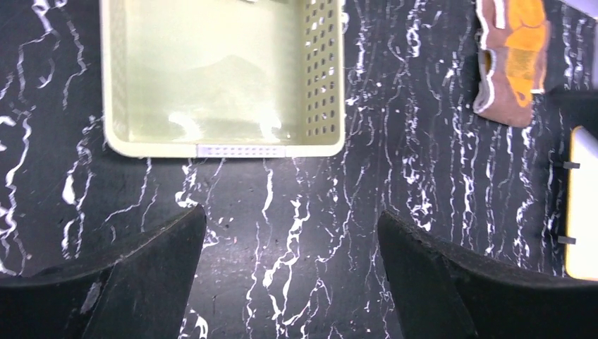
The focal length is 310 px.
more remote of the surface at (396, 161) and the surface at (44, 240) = The surface at (396, 161)
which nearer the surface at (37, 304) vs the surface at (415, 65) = The surface at (37, 304)
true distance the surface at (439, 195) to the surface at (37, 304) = 0.512 metres
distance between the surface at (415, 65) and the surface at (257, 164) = 0.291 metres
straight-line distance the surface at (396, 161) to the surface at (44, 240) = 0.422 metres
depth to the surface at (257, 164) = 0.358 metres
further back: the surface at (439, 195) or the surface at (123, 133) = The surface at (439, 195)
